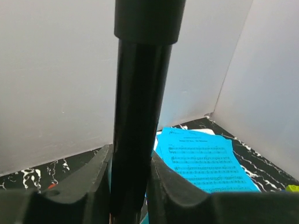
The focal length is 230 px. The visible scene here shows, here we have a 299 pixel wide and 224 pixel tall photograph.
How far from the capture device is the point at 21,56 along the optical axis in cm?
40.2

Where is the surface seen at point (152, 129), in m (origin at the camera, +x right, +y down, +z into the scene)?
(0.001, 0.008, 0.098)

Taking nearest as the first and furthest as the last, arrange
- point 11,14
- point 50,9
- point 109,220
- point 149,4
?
point 149,4, point 109,220, point 11,14, point 50,9

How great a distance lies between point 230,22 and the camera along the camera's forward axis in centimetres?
66.2

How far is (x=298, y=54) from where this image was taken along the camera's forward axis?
59.2 centimetres

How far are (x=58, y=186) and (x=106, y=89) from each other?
480 millimetres

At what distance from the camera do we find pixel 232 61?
0.749m

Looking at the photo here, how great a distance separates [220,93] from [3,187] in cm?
70.0

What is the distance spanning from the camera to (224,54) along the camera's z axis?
721mm

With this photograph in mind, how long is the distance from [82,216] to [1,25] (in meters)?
0.421

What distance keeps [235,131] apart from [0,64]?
0.694 metres

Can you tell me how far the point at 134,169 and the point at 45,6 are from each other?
0.395 metres

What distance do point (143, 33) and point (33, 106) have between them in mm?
451

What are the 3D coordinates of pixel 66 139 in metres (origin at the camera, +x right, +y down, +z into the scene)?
(-0.205, 0.067, 0.542)

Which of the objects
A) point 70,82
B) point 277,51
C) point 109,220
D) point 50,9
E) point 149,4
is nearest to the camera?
point 149,4

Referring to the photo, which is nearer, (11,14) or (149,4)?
(149,4)

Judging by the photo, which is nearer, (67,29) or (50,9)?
(50,9)

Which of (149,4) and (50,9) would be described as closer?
(149,4)

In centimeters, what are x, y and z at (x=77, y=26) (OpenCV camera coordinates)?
(-14.0, -16.6, 43.8)

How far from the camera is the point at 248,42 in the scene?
0.692 m

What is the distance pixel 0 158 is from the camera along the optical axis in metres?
0.463

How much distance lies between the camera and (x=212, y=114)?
854 millimetres

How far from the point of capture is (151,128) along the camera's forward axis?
0.098 m
